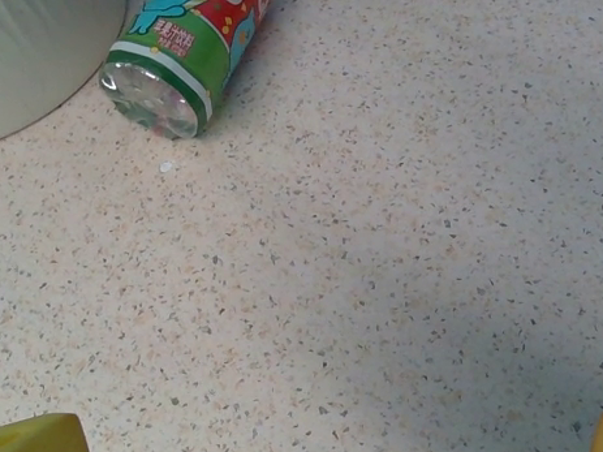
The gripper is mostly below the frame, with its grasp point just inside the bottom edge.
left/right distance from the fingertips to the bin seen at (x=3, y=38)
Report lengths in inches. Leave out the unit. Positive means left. 6.9
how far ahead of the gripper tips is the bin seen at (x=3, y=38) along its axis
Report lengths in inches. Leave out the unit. 8.7
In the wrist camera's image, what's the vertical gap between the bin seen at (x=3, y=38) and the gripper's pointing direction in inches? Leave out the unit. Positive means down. -2.1
